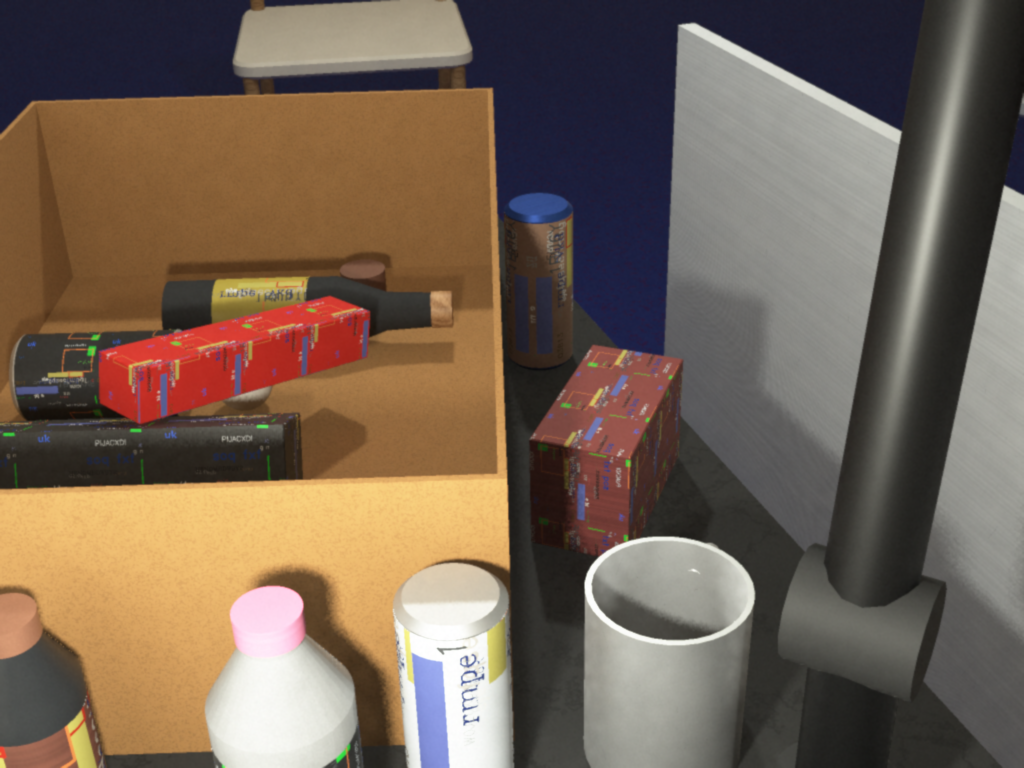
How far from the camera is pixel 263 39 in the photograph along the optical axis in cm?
245.4

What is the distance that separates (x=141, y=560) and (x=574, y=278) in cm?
200.1

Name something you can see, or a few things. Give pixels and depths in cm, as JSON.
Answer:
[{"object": "can", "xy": [539, 280], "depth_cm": 98.7}, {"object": "bottle", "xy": [281, 693], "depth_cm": 53.3}]

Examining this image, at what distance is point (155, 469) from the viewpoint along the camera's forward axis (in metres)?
0.793

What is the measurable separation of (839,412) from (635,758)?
2.339 feet

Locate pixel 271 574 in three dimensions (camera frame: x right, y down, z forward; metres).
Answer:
(-0.117, 0.093, 0.627)

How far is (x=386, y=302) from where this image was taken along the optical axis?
3.416 ft

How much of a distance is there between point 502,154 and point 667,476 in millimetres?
2395

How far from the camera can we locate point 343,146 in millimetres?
1138

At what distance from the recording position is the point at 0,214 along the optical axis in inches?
40.33

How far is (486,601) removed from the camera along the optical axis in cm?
58.1

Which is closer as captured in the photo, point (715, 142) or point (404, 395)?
point (404, 395)

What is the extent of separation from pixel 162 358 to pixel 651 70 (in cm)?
315.8

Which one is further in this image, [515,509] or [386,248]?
[386,248]

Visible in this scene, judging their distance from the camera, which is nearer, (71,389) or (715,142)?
(71,389)

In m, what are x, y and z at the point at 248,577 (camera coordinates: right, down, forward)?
(-0.129, 0.095, 0.627)

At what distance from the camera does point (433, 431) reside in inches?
37.43

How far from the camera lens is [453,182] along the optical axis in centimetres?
115.8
